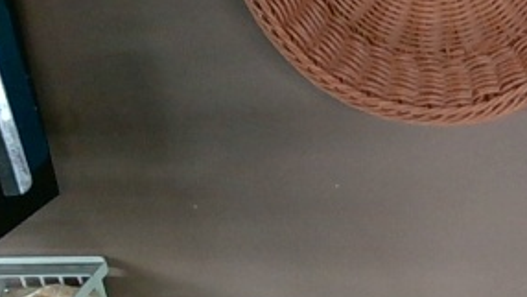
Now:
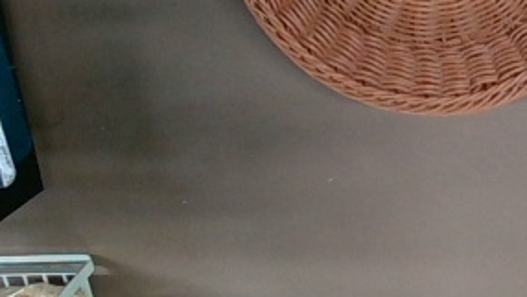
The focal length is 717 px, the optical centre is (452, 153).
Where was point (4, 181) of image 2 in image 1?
[21, 188]
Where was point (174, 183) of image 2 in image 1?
[185, 188]
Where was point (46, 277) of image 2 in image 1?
[62, 278]
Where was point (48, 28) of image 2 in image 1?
[64, 38]
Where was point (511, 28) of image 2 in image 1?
[513, 39]
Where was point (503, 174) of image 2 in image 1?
[507, 181]
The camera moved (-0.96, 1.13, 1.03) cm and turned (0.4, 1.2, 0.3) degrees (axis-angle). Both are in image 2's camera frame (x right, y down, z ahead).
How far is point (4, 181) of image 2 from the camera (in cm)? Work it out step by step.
Match in image 1: (21, 188)
Lens distortion: small
With the camera's turn undone = (21, 188) rotated by (-0.4, -1.2, -0.3) degrees = (0, 196)
Disparity in y = 196 - 181 = 15 px
Pixels from centre = 196 - 153 = 43 px
Depth = (focal length × move down - pixels from centre × move ahead) / disparity = (717 × 1.13 - 43 × 1.03) / 15 = (810.21 - 44.29) / 15 = 765.92 / 15 = 51.1 cm
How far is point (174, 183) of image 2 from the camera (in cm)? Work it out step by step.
Match in image 1: (185, 188)
Lens distortion: small
With the camera's turn undone = (185, 188) rotated by (-0.4, -1.2, -0.3) degrees = (168, 195)
Disparity in y = 195 - 183 = 12 px
Pixels from centre = 195 - 153 = 42 px
Depth = (focal length × move down - pixels from centre × move ahead) / disparity = (717 × 1.13 - 42 × 1.03) / 12 = (810.21 - 43.26) / 12 = 766.95 / 12 = 63.9 cm
